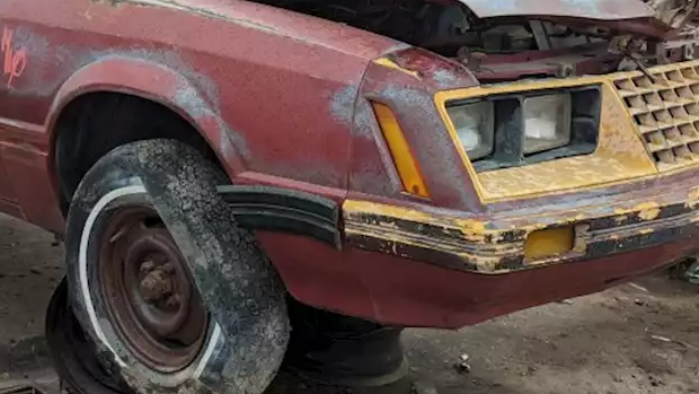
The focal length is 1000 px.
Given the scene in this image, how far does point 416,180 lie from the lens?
6.63 ft

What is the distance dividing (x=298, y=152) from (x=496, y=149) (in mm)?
428

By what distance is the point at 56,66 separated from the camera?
8.65 feet

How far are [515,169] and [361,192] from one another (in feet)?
1.10

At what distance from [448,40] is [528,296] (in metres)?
0.65

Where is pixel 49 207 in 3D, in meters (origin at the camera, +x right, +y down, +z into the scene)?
(-0.88, 0.03, 2.86)

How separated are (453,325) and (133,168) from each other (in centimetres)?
84

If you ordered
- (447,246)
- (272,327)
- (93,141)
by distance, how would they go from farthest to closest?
(93,141)
(272,327)
(447,246)

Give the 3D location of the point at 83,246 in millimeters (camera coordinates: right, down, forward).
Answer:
(-686, 130, 2547)

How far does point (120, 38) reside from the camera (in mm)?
2487

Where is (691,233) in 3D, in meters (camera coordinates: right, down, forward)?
(0.73, 0.07, 2.26)

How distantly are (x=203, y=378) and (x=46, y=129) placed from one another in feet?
2.86

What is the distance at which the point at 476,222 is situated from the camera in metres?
1.97

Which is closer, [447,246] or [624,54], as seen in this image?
[447,246]

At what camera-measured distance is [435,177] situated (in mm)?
2005

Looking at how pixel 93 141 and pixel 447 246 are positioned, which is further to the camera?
pixel 93 141

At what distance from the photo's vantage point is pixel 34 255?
175 inches

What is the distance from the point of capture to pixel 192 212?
7.54ft

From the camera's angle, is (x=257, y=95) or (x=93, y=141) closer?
(x=257, y=95)

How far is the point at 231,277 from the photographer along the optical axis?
228 cm

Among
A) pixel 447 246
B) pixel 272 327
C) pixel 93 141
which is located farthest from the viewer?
pixel 93 141

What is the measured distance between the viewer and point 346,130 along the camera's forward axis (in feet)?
6.78

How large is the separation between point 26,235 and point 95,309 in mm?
2348
